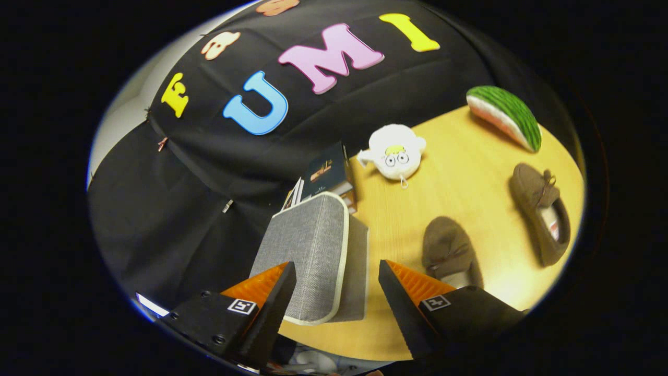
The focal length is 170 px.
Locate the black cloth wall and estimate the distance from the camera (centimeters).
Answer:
(209,173), 87.4 centimeters

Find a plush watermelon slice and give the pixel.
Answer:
(505,117)

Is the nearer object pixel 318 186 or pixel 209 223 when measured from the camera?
pixel 318 186

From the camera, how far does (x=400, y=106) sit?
0.615 m

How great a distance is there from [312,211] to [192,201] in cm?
96.9

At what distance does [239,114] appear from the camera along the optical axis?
25.75 inches

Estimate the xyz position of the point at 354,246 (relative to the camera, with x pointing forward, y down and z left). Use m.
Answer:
(0.327, 0.118, -0.030)

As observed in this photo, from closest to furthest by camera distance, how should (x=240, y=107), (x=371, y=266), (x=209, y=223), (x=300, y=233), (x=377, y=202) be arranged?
(x=300, y=233) < (x=371, y=266) < (x=377, y=202) < (x=240, y=107) < (x=209, y=223)

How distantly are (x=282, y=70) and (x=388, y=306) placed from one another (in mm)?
945

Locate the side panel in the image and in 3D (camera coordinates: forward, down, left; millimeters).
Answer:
(356, 272), at (300, 173, -34)

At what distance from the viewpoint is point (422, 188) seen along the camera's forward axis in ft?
1.294

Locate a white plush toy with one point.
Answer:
(395, 152)

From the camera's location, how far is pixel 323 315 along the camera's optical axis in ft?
0.595

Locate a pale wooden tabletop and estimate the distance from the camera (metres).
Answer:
[469,192], 0.292 metres

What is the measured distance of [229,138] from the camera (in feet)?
2.451

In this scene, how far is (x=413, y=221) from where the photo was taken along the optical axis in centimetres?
35.4

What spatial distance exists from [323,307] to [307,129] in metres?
0.765

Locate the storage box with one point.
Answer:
(308, 250)

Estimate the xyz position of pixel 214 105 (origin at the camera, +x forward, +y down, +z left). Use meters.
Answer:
(0.587, -0.534, 0.647)

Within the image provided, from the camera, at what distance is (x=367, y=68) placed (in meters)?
0.499

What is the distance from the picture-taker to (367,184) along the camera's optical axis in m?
0.550

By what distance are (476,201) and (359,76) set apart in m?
0.656

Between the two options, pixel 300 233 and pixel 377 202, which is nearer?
pixel 300 233
